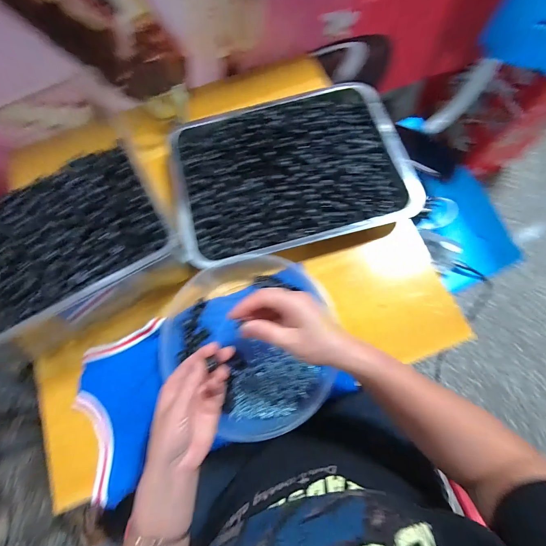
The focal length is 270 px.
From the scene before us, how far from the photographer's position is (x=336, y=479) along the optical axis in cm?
28.9

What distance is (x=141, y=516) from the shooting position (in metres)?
0.267

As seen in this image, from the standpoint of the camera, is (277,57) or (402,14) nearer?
(277,57)

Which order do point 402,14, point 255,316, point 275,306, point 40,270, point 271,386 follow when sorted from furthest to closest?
1. point 402,14
2. point 40,270
3. point 271,386
4. point 255,316
5. point 275,306

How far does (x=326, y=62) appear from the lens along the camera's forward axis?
66.3 cm

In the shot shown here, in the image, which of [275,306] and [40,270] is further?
[40,270]

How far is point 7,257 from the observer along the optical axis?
41.2 centimetres

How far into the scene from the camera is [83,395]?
15.05 inches

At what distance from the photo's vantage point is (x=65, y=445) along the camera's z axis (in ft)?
1.359

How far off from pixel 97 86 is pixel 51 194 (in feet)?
0.802

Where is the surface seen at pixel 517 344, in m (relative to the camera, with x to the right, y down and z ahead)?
(0.834, 0.246, 0.919)

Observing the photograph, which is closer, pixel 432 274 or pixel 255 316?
pixel 255 316

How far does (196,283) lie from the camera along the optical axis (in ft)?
1.289

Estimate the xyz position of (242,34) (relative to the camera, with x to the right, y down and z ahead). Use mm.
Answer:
(-58, -457, 536)

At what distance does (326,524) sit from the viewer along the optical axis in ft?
0.665

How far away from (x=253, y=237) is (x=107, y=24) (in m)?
0.409

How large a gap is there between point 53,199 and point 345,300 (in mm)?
473

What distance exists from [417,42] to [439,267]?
0.611 metres

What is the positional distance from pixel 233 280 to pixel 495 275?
0.955 meters

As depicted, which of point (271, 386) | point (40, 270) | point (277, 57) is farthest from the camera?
point (277, 57)

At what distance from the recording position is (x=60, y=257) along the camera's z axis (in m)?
0.407

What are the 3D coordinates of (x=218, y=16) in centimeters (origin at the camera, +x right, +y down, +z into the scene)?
(-9.6, -45.3, 49.3)

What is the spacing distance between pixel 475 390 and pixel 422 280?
2.315 ft
